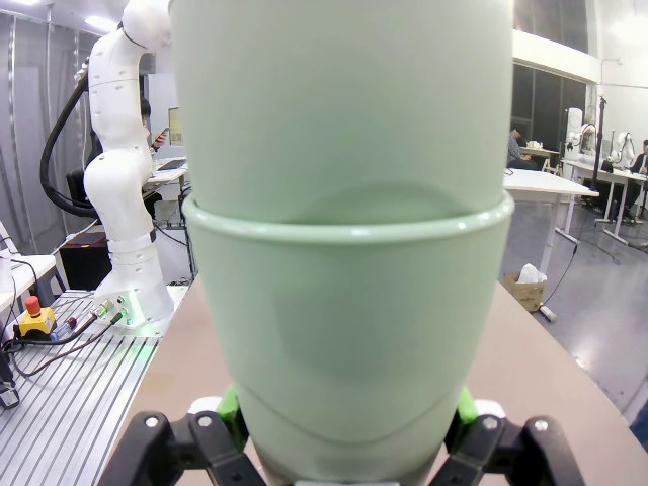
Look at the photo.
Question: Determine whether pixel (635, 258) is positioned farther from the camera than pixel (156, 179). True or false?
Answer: true

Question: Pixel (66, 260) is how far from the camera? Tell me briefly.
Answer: Approximately 6.4 ft.

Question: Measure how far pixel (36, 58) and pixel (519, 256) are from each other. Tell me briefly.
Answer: Around 18.0 ft.

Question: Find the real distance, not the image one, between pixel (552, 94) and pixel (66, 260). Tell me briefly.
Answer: Just about 23.8 ft.

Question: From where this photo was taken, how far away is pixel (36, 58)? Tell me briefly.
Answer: Maybe 9.0 ft.

